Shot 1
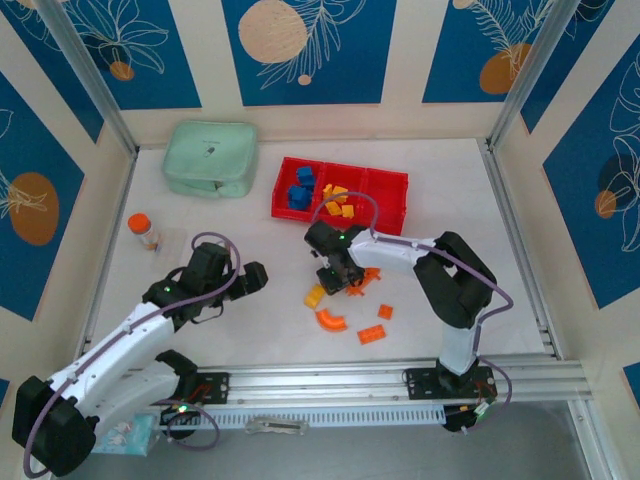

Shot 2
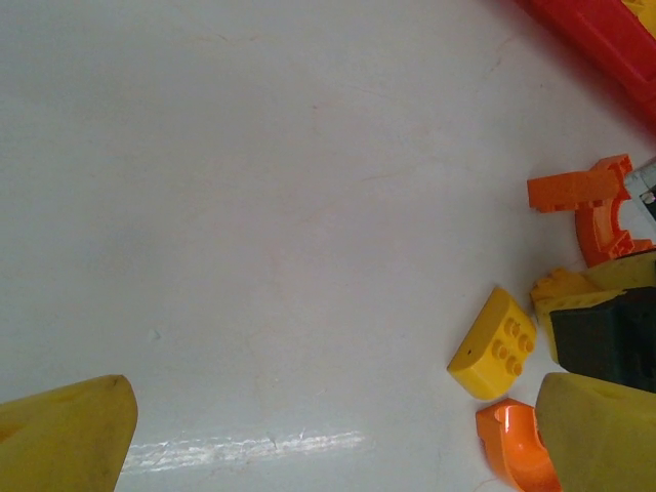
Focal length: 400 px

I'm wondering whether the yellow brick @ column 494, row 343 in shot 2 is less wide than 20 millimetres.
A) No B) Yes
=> A
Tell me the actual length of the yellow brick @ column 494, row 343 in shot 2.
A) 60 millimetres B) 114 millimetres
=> A
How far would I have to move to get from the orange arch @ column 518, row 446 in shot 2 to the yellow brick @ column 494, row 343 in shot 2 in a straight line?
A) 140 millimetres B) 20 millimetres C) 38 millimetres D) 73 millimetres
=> D
